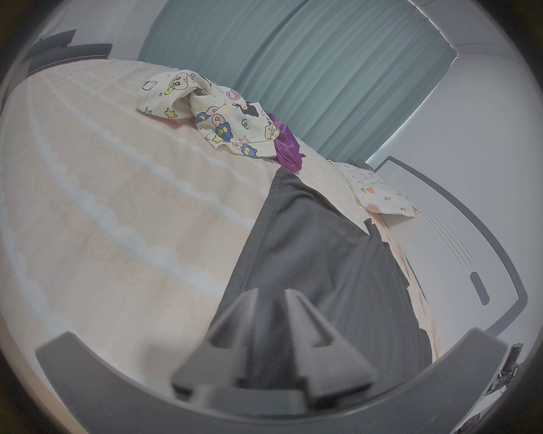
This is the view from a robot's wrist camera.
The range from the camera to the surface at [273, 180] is 0.243 m.
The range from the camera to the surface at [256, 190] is 0.211 m.
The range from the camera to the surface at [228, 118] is 0.244 m.
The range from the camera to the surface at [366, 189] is 0.721 m.
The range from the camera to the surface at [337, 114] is 1.209 m.
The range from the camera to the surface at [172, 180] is 0.134 m.
